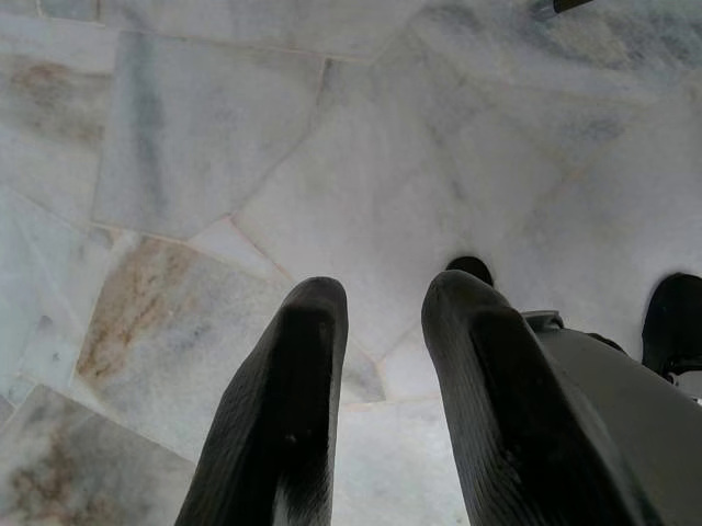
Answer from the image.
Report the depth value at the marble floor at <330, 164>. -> 26.8in
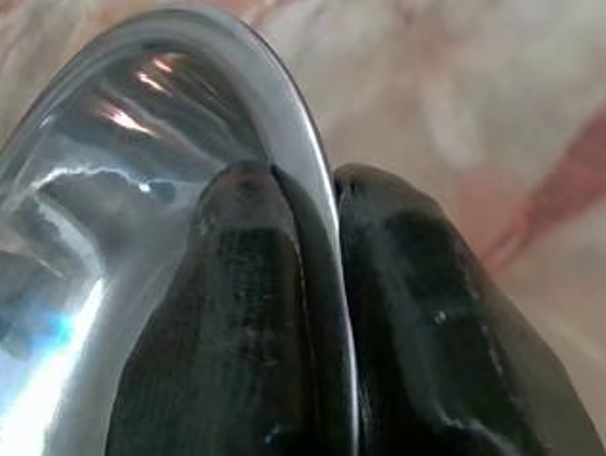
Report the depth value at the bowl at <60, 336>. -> 7.5in
